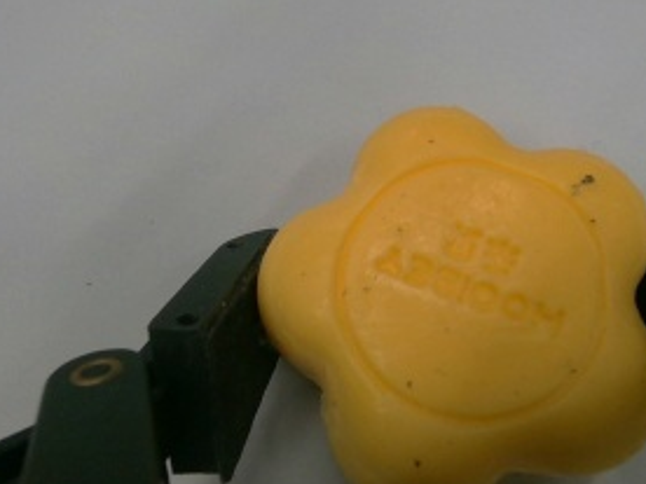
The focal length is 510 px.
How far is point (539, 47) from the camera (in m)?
0.127
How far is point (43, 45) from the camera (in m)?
0.132
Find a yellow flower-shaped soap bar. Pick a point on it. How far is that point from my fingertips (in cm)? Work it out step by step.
Where the fingertips would meet: at (434, 267), depth ≈ 11.4 cm
Yellow flower-shaped soap bar: at (448, 281), depth ≈ 6.7 cm
Forward = object depth - fingertip depth = 6.7 - 11.4 = -4.7 cm
Right of the fingertips ≈ -0.2 cm
Down from the fingertips ≈ -0.1 cm
Straight-line distance = sqrt(forward^2 + right^2 + down^2) = sqrt((-4.7)^2 + (-0.2)^2 + (-0.1)^2) = 4.7 cm
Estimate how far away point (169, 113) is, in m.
0.124
